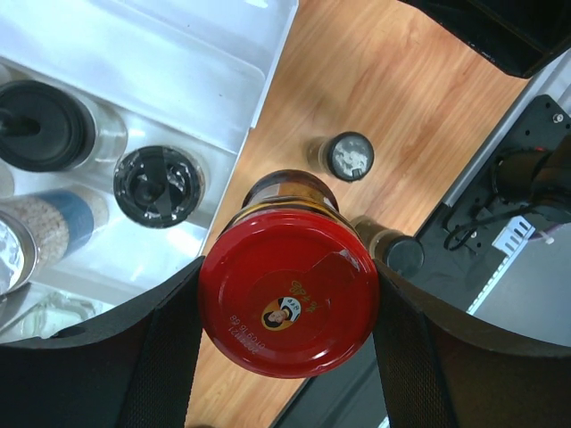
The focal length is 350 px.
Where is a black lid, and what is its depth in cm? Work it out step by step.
Pixel: (64, 142)
Edges: (47, 85), (47, 171)
Span in the image = 171 − 85 = 86 px
Physical span ≈ 5.8 cm
Distance = focal length × physical span ÷ span in the image = 350 × 5.8 ÷ 86 = 23.6 cm
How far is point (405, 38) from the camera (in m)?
0.379
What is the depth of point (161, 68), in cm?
33.8
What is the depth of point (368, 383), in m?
0.447
